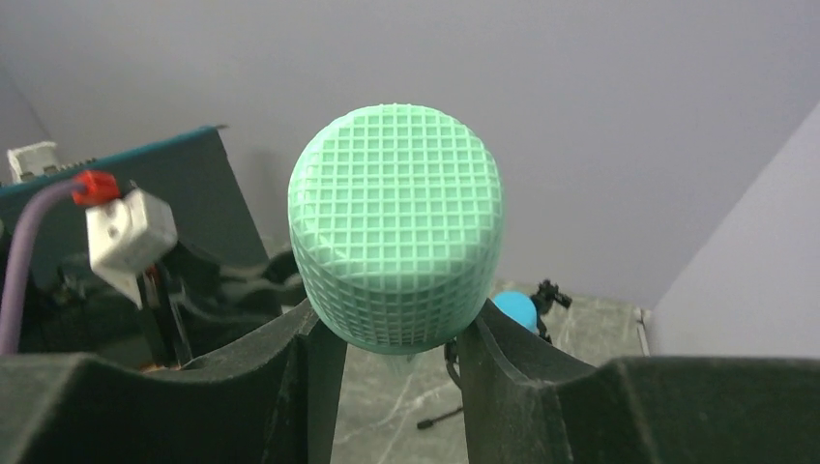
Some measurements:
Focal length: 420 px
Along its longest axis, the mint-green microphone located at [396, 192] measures 54 mm.
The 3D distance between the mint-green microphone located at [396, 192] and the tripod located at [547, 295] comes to 371 mm.
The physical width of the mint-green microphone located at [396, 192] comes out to 38 mm.
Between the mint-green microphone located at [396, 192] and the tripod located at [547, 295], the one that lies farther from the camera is the tripod.
